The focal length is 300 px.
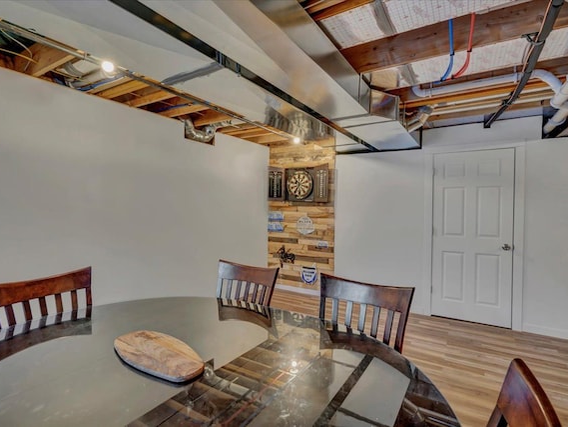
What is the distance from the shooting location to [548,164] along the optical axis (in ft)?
10.7

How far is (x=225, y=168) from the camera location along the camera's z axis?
424 cm

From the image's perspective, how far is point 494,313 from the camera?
3.50 meters

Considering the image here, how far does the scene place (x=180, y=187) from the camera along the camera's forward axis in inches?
143

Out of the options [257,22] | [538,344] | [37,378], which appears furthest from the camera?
[538,344]

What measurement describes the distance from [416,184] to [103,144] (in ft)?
11.9

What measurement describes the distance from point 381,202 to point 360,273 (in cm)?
106

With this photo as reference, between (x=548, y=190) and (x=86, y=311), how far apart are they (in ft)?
14.2

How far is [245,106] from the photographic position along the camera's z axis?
2.54 metres

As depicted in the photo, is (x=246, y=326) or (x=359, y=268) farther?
(x=359, y=268)

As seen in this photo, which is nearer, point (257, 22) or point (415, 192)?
point (257, 22)

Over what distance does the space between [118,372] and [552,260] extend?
4.09 metres

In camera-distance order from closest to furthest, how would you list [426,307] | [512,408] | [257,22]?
[512,408] < [257,22] < [426,307]

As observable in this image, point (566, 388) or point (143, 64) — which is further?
point (566, 388)

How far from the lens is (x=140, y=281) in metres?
3.24

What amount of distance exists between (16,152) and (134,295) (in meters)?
1.62

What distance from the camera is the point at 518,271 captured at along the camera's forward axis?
11.1ft

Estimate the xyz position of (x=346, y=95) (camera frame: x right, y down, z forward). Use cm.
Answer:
(46, -85, 219)

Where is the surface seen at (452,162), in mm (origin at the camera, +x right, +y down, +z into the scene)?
(2101, -634, 3748)

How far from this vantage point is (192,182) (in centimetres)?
378

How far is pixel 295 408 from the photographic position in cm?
91

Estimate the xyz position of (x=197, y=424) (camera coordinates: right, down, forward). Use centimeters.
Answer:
(-24, 58, 84)

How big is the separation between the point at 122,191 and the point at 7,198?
34.9 inches
